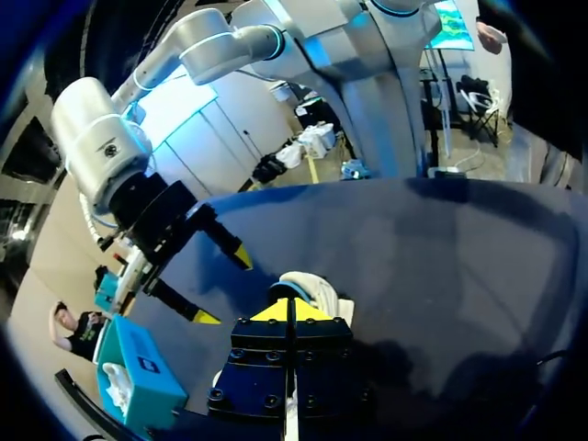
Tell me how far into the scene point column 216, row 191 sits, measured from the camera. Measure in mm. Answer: 2203 millimeters
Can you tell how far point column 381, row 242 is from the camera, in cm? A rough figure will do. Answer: 33 centimeters
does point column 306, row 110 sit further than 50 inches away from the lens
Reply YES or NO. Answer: YES
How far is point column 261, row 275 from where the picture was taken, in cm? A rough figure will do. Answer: 41 centimeters
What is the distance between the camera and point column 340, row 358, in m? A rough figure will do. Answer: 0.06 meters
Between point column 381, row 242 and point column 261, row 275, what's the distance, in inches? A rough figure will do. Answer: 10 inches
